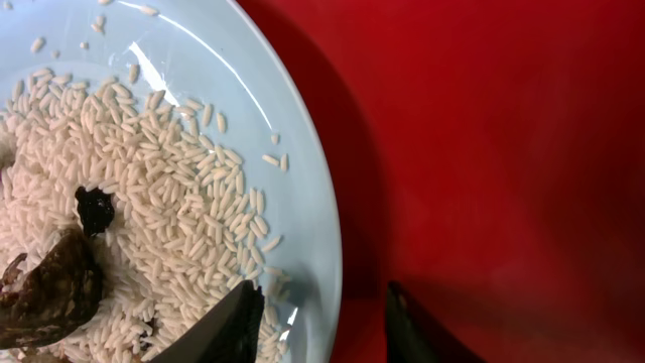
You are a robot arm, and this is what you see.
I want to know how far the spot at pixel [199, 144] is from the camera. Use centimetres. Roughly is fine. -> Seen from the camera, the spot at pixel [199, 144] lies at a depth of 10 centimetres.
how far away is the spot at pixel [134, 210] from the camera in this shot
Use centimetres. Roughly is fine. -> In camera coordinates, the spot at pixel [134, 210] has a depth of 10 centimetres.
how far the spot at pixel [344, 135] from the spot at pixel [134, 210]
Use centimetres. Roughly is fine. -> The segment joining the spot at pixel [344, 135] and the spot at pixel [134, 210] has a length of 7 centimetres.
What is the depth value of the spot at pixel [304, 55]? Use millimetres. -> The depth of the spot at pixel [304, 55] is 96 millimetres.
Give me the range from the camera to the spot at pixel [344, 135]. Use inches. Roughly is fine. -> The spot at pixel [344, 135] sits 4 inches from the camera.
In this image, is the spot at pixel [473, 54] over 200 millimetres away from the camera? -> Nope
